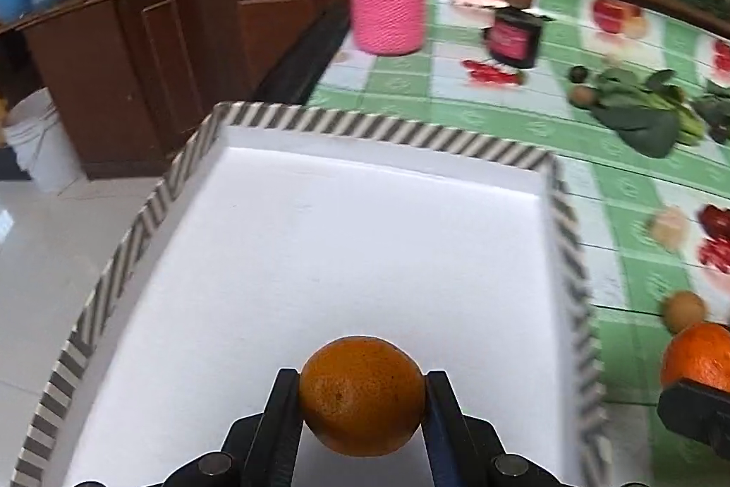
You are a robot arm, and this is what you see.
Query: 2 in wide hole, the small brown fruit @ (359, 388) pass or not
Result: yes
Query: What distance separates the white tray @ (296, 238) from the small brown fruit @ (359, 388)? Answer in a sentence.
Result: They're about 5.9 in apart.
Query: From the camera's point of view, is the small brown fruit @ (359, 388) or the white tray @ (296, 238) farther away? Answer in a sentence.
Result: The white tray is farther.
